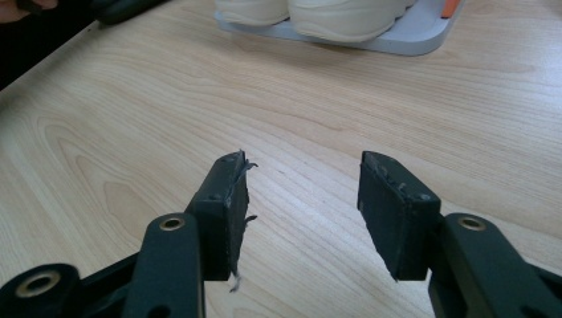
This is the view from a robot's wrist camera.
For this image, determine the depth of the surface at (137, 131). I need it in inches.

Somewhere near 10.4 in.

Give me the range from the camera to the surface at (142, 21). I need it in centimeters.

40.0 cm.

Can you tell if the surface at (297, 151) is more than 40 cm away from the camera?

no

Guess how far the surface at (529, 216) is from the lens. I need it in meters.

It's 0.139 m away.

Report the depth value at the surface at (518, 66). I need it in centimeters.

18.8 cm or so.

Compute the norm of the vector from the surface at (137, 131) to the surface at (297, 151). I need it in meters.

Roughly 0.158 m in a straight line.

